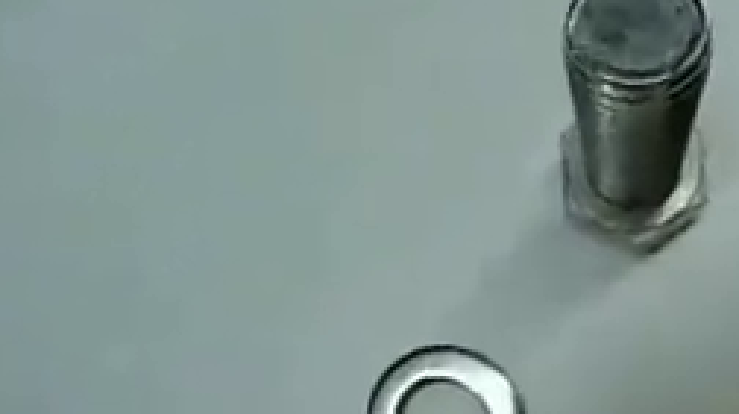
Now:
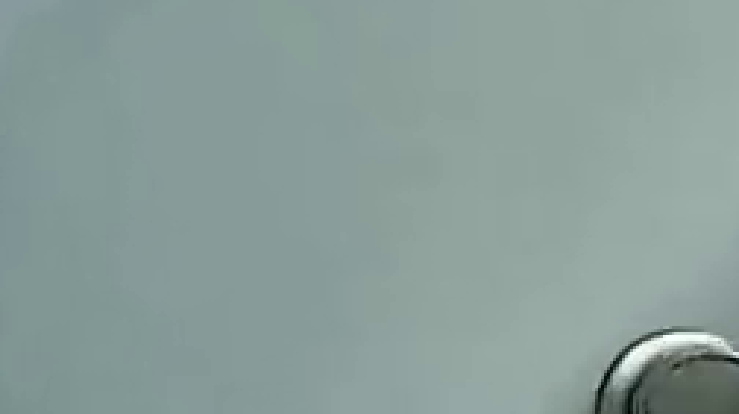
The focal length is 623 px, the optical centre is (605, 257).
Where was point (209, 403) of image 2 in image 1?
[170, 185]
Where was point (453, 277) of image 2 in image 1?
[419, 53]
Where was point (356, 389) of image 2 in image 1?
[311, 158]
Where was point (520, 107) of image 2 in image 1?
out of view
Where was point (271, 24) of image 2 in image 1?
out of view
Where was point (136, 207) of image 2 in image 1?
[134, 17]
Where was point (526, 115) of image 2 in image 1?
out of view
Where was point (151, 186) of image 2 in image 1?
out of view
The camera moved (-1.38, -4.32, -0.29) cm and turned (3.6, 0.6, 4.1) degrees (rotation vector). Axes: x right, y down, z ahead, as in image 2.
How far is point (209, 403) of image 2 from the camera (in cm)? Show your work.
In image 1: (170, 185)
Lens distortion: too large to triangulate
Estimated depth ≈ 14.5 cm
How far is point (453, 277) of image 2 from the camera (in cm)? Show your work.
In image 1: (419, 53)
Lens distortion: too large to triangulate
Estimated depth ≈ 15.1 cm
